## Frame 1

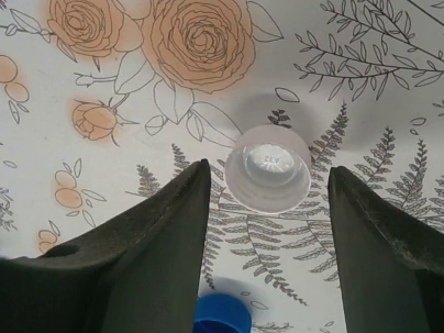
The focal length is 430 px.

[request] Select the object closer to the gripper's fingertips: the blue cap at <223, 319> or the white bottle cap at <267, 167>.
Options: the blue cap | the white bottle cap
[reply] the white bottle cap
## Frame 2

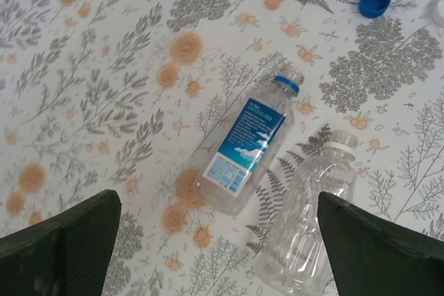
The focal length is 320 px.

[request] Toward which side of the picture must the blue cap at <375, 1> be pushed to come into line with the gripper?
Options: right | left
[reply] left
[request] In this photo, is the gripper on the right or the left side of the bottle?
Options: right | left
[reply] left
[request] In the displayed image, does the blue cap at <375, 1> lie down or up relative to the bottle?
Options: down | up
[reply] up
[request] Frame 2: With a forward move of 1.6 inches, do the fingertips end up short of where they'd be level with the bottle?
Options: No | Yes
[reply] Yes
